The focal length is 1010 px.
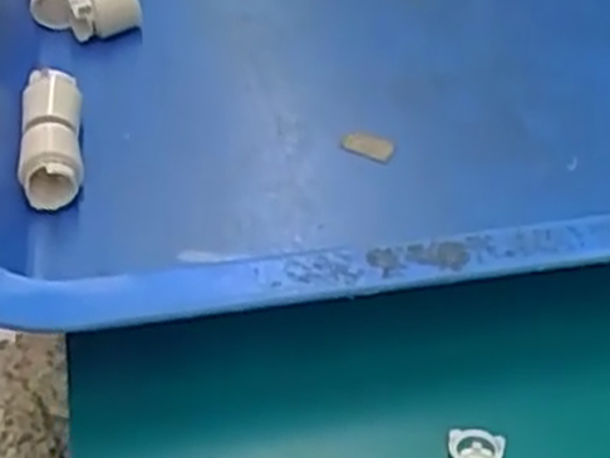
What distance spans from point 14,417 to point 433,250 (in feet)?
2.728

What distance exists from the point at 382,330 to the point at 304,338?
0.026m

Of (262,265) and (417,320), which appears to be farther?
(417,320)

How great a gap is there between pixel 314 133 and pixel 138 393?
0.121 m

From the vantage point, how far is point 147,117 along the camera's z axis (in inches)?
15.59

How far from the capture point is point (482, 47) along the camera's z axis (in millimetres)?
426

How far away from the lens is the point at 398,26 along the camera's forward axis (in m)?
0.440

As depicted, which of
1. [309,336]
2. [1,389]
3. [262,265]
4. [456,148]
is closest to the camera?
[262,265]

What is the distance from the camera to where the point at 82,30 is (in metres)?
0.423

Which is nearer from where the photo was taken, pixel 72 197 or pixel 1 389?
pixel 72 197

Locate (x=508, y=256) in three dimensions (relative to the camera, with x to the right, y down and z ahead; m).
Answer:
(0.061, 0.008, 0.296)

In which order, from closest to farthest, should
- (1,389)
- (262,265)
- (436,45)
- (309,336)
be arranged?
(262,265)
(309,336)
(436,45)
(1,389)

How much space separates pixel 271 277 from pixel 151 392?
61mm

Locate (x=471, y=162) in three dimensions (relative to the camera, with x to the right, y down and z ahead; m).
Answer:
(0.063, -0.025, 0.376)

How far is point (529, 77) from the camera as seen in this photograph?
1.377ft

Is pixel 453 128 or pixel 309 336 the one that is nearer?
pixel 309 336

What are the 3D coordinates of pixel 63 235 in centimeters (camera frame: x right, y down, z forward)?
(-8.4, 0.2, 36.0)

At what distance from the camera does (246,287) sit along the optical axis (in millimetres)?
289

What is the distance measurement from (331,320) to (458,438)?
6.3 centimetres

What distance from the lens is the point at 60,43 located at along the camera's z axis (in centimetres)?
43.2

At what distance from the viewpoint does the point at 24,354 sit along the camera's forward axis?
113.8cm

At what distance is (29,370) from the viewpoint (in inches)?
44.15
